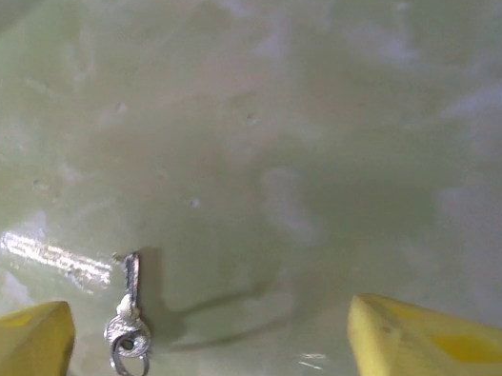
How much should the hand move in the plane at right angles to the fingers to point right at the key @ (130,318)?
Adjust 2.6 cm left and 2.4 cm down.
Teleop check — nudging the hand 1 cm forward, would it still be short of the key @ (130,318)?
Yes
